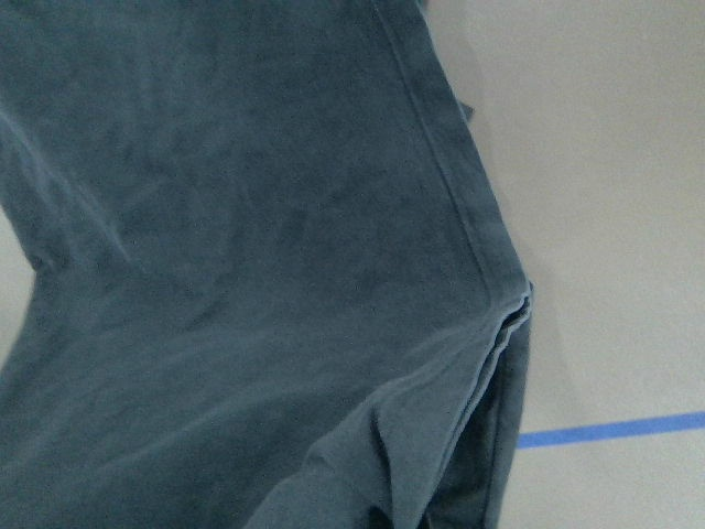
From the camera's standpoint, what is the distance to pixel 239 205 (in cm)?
34.1

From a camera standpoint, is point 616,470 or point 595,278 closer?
point 595,278

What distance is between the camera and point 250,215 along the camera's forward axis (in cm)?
33.9

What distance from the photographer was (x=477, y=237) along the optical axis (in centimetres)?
29.1

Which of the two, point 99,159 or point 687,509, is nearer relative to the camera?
point 687,509

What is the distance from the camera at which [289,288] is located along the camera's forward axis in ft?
1.09

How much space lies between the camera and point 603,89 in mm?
252

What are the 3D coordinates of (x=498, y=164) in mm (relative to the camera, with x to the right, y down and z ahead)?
(77, -52, 271)

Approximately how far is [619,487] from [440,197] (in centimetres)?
19.9

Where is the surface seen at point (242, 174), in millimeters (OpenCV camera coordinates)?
(-73, -58, 336)

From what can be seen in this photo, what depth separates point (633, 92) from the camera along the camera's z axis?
9.78 inches

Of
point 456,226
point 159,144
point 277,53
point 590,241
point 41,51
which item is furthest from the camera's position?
point 41,51

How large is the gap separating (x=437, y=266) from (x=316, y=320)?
0.277 ft

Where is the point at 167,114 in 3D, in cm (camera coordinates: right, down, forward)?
(-12.6, -10.1, 34.5)

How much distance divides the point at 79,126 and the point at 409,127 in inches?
9.69

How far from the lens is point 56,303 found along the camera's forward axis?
1.332ft

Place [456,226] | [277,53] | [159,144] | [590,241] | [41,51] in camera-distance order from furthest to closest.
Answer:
1. [41,51]
2. [159,144]
3. [277,53]
4. [456,226]
5. [590,241]

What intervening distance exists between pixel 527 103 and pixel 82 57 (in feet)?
1.06

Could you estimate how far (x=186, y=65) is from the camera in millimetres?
337

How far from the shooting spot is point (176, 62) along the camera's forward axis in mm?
339

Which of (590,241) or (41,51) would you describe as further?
(41,51)

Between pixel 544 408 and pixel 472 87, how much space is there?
0.18 metres

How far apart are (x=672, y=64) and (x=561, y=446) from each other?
21.3cm
